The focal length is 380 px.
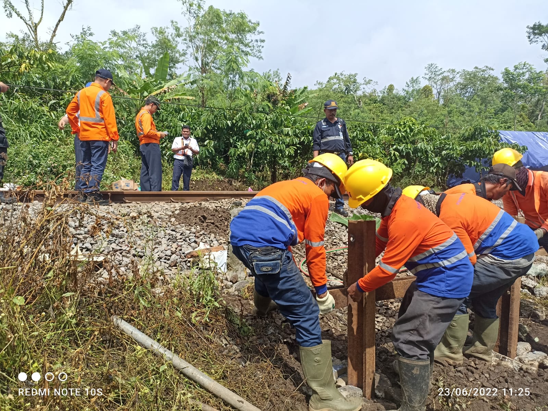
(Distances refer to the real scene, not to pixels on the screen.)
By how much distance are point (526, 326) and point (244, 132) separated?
8.24 m

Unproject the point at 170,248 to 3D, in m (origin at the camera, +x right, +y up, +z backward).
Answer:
(-1.38, -0.58, -5.12)

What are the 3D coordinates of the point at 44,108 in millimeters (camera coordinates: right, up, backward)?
(-6622, 2781, -11039)

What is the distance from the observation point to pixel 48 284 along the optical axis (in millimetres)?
2920

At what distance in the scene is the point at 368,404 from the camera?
3.33 m

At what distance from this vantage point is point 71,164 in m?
8.87

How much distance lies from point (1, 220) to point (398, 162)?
10.6 meters

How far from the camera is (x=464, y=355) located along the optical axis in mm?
4086

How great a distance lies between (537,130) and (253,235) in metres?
33.6

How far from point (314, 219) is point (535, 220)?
11.2ft

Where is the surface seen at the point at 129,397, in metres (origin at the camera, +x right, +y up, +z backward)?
(-1.01, -1.35, -2.69)

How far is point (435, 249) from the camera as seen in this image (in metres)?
2.92

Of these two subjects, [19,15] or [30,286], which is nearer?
[30,286]

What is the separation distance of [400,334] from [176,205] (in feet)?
15.5

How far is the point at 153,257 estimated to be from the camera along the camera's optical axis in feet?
15.2

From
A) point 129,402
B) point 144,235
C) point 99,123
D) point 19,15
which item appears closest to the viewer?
point 129,402

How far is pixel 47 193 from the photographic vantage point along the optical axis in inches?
127

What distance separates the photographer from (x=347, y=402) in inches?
122

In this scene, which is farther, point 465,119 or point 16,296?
point 465,119

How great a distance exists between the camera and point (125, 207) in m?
6.23

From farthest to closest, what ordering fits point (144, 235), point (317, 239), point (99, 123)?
point (99, 123) → point (144, 235) → point (317, 239)

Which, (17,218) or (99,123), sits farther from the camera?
(99,123)

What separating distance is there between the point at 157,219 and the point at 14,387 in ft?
11.8
